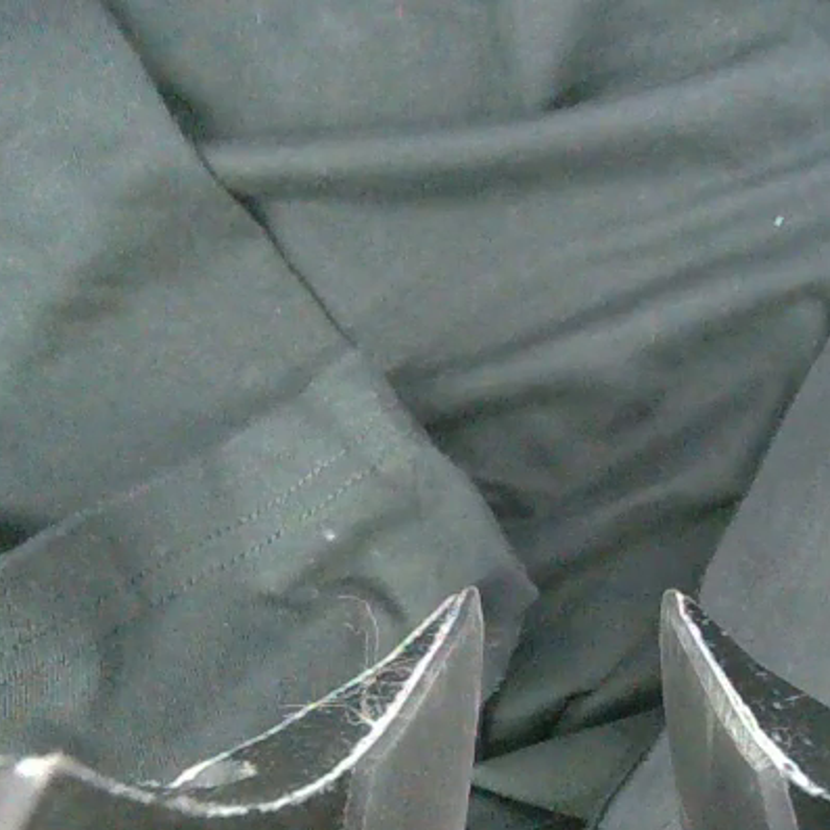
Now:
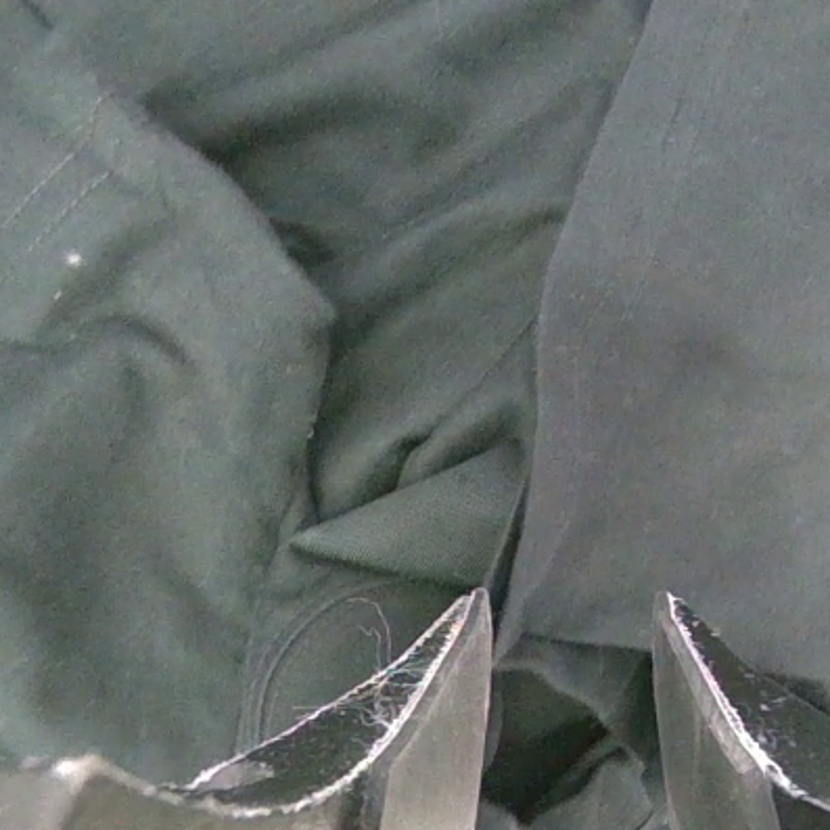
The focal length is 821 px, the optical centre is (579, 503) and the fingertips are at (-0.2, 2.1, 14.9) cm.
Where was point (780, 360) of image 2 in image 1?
out of view
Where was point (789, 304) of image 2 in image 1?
out of view
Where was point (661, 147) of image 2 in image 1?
out of view
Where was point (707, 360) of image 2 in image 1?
out of view
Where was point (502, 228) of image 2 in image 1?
[683, 510]
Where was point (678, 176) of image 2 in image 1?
out of view
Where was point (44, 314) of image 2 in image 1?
[297, 574]
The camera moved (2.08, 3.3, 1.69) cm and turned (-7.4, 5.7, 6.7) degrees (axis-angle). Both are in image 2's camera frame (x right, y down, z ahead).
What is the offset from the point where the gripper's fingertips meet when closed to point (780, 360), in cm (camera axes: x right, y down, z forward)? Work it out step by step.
In image 1: out of view, so can't triangulate
Depth by eye ≈ 19.1 cm
Right of the camera = (x − centre x) × depth / focal length = (780 − 579) × 19.1 / 821 = 4.7 cm
Down from the camera = (y − centre y) × depth / focal length = (360 − 503) × 19.1 / 821 = -3.3 cm
Offset = (right, down, depth) − fingertips = (4.7, -3.3, 19.1) − (-0.2, 2.1, 14.9) = (4.9, -5.4, 4.2) cm
Between the fingers? no
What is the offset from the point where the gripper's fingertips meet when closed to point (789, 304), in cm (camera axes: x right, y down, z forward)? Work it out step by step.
In image 1: out of view, so can't triangulate
Depth by eye ≈ 19.0 cm
Right of the camera = (x − centre x) × depth / focal length = (789 − 579) × 19.0 / 821 = 4.9 cm
Down from the camera = (y − centre y) × depth / focal length = (304 − 503) × 19.0 / 821 = -4.6 cm
Offset = (right, down, depth) − fingertips = (4.9, -4.6, 19.0) − (-0.2, 2.1, 14.9) = (5.1, -6.7, 4.1) cm
Between the fingers? no
